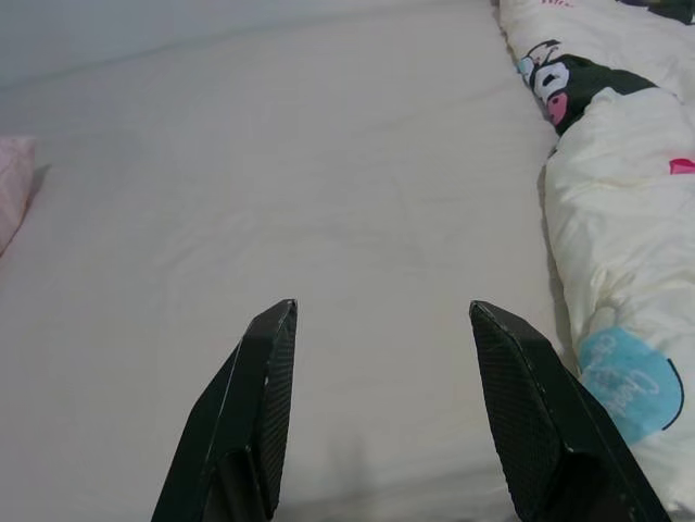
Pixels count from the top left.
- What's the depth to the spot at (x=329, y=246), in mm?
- The distance from the camera to the spot at (x=329, y=246) is 482 millimeters.
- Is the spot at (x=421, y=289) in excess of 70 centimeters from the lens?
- no
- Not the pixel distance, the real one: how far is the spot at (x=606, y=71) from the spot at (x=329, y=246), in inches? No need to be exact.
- The spot at (x=329, y=246) lies at a distance from the spot at (x=606, y=71) of about 17 inches.
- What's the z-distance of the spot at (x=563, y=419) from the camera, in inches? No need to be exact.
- In camera coordinates, the spot at (x=563, y=419) has a depth of 3 inches.
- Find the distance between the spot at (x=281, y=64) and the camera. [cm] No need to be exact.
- The spot at (x=281, y=64) sits 79 centimeters from the camera.
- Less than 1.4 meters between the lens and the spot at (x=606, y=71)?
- yes
